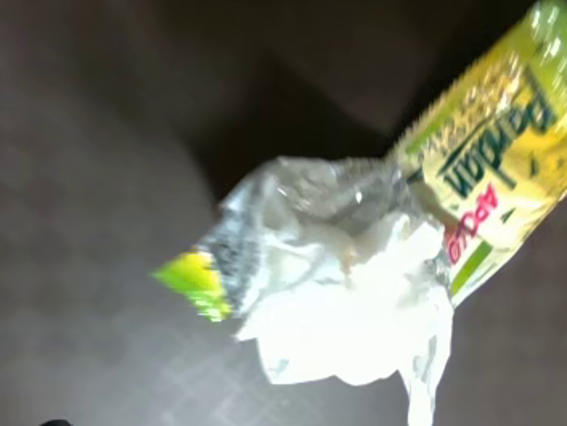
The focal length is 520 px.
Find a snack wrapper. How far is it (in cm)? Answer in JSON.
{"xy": [529, 119], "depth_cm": 16.6}
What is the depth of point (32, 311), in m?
0.169
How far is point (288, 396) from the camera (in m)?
0.193
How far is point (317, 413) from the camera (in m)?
0.197
